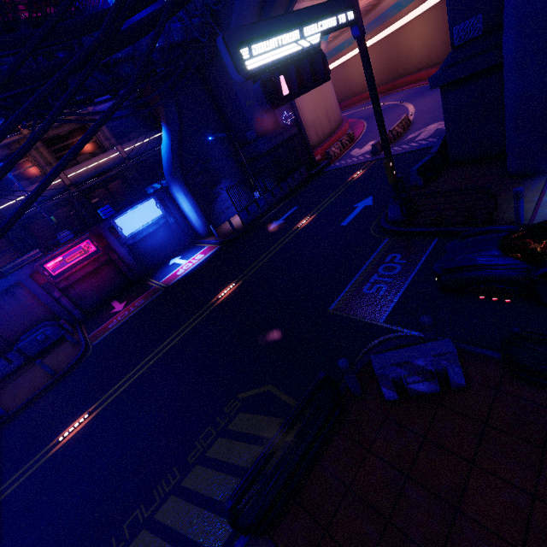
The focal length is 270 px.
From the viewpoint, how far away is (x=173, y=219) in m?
22.5

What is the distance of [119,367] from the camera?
1179 cm

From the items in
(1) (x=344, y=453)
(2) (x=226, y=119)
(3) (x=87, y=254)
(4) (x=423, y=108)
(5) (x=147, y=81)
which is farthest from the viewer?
(4) (x=423, y=108)

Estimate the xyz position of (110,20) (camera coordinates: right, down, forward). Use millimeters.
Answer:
(-933, -1452, 1567)

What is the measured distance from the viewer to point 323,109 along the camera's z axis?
1076 inches

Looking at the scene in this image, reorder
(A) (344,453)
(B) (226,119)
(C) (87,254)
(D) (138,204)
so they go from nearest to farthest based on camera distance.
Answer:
(A) (344,453), (C) (87,254), (D) (138,204), (B) (226,119)

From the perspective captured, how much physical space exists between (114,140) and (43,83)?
2726 centimetres

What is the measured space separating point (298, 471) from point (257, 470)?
1224mm

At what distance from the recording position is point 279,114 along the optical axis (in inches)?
859

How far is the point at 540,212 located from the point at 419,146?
11.7m

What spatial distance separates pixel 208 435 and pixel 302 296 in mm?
5303

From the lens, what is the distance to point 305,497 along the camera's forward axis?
4.82 m

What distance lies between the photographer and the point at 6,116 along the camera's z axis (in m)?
12.4

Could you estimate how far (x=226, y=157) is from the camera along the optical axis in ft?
75.0

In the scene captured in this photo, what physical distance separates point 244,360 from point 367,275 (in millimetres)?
5001

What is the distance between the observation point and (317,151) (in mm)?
25516

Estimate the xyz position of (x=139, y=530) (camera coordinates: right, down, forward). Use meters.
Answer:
(-2.85, 5.47, 5.83)

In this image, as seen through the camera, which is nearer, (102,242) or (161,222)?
(102,242)

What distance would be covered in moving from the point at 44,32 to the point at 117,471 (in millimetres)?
9303

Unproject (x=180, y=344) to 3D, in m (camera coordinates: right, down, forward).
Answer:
(-3.75, 2.89, 11.07)

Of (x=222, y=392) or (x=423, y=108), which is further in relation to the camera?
(x=423, y=108)

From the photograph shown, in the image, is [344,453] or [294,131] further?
[294,131]

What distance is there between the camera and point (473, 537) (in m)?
3.64
